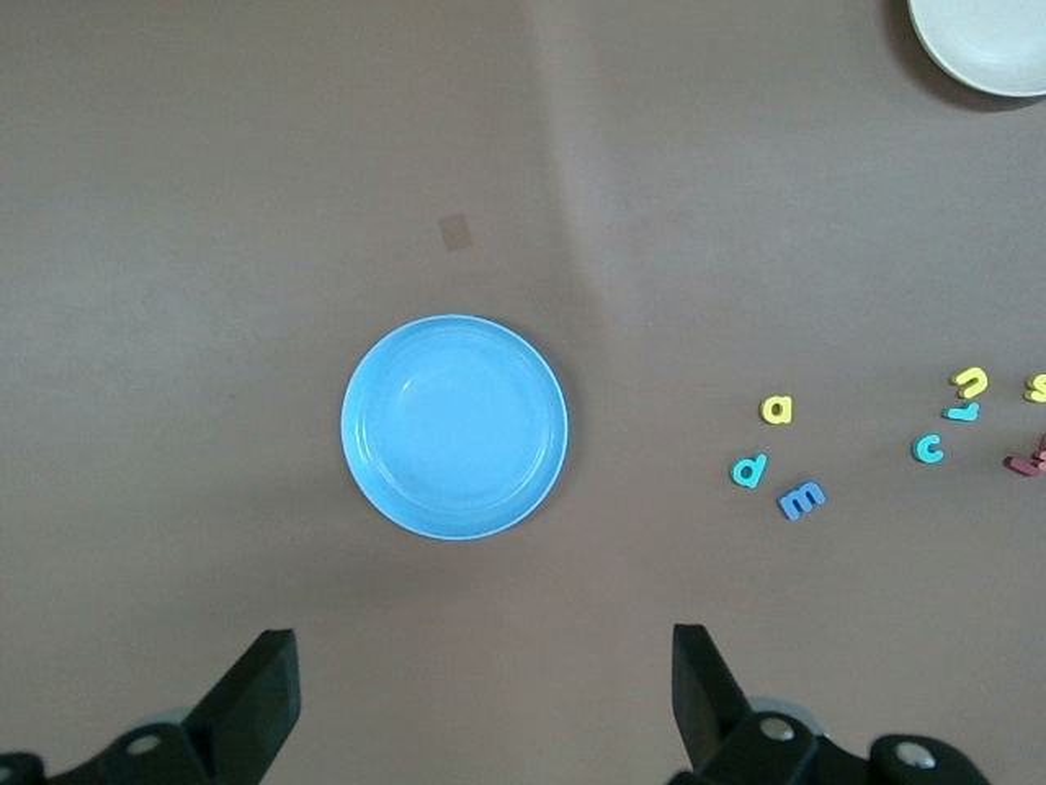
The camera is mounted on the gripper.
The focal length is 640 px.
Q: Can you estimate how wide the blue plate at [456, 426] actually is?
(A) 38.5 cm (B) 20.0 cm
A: B
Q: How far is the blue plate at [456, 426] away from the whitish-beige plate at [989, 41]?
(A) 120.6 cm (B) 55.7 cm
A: B
